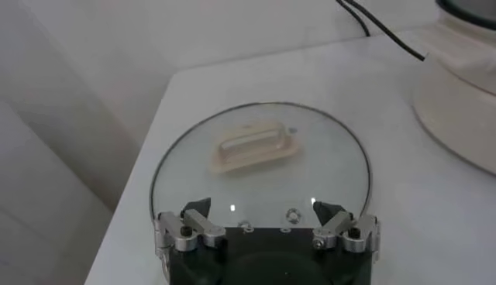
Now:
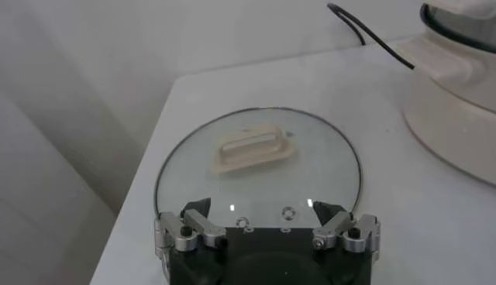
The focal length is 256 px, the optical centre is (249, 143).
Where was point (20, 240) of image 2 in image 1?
[12, 243]
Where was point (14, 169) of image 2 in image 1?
[4, 170]
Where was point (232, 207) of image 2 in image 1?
[232, 208]
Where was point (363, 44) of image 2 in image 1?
[368, 35]
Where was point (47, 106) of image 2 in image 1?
[40, 103]
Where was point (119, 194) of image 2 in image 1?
[117, 192]
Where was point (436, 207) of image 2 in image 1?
[453, 208]
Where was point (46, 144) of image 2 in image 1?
[39, 143]
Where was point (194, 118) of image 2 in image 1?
[192, 115]
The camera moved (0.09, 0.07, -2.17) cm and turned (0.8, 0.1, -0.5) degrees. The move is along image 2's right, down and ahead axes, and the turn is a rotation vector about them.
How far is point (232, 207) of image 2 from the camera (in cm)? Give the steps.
Match in image 1: (232, 208)
Lens distortion: small
With the camera's turn undone = (232, 208) rotated by (-0.8, -0.1, 0.5) degrees = (231, 212)
Parallax in y = 212 - 207 = 5 px, too small to triangulate
Estimated depth: about 31.4 cm
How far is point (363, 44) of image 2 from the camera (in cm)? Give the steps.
Match in image 1: (368, 35)
Lens distortion: small
With the camera's turn undone = (368, 35) rotated by (-0.8, -0.1, 0.5) degrees = (368, 40)
Parallax in x = 368 - 363 = 5 px, too small to triangulate
Estimated depth: about 59.6 cm
